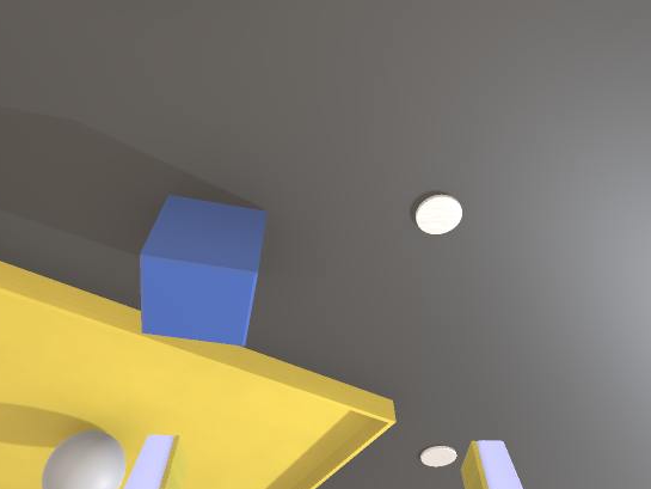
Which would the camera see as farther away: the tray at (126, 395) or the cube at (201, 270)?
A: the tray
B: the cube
A
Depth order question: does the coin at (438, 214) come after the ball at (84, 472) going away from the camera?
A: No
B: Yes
A
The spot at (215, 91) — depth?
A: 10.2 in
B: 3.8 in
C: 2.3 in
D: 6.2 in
D
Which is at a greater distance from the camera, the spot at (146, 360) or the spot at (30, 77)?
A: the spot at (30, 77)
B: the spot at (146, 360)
B
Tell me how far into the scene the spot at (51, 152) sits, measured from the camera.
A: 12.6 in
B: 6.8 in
B
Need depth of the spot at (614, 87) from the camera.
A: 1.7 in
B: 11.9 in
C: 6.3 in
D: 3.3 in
C
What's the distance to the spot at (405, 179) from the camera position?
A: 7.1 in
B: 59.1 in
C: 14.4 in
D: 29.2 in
A
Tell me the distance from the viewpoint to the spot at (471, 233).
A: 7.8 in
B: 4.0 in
A
